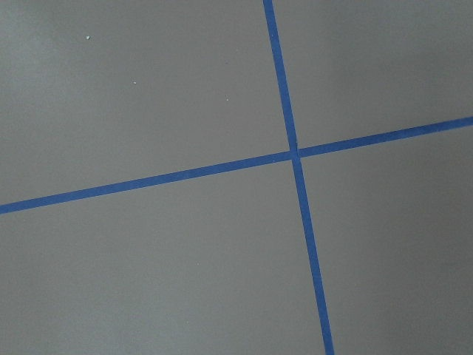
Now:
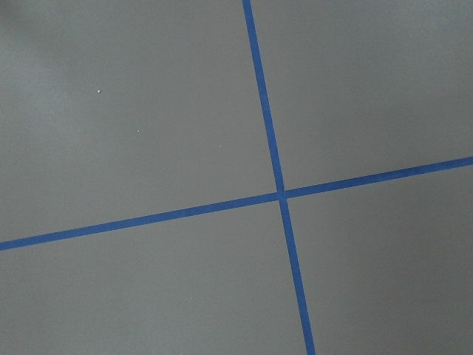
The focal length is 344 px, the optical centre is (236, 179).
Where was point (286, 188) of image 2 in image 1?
[299, 147]
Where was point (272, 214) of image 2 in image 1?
[284, 175]
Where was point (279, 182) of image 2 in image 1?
[292, 140]
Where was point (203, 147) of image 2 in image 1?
[208, 101]
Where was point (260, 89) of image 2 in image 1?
[271, 34]
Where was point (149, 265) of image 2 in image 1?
[151, 230]
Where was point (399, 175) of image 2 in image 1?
[422, 131]
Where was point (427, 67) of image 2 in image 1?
[456, 11]
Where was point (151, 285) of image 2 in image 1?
[154, 251]
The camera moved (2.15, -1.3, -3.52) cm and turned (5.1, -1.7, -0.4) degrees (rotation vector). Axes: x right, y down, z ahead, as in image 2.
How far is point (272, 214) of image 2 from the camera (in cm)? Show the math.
Match in image 1: (284, 175)
Lens distortion: small
With the camera's turn undone = (284, 175) rotated by (-5.1, 1.7, 0.4) degrees = (295, 206)
Disparity in x = 295 - 272 = 23 px
Pixels from centre = 295 - 236 = 59 px
Depth = (focal length * move right - pixels from centre * move ahead) / disparity = (344 * 2.15 - 59 * (-3.52)) / 23 = (739.6 - (-207.68)) / 23 = 947.28 / 23 = 41.2 cm
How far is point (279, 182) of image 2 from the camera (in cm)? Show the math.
Match in image 1: (292, 140)
Lens distortion: small
With the camera's turn undone = (292, 140) rotated by (-5.1, 1.7, 0.4) degrees = (302, 171)
Disparity in x = 302 - 279 = 23 px
Pixels from centre = 302 - 236 = 66 px
Depth = (focal length * move right - pixels from centre * move ahead) / disparity = (344 * 2.15 - 66 * (-3.52)) / 23 = (739.6 - (-232.32)) / 23 = 971.92 / 23 = 42.3 cm
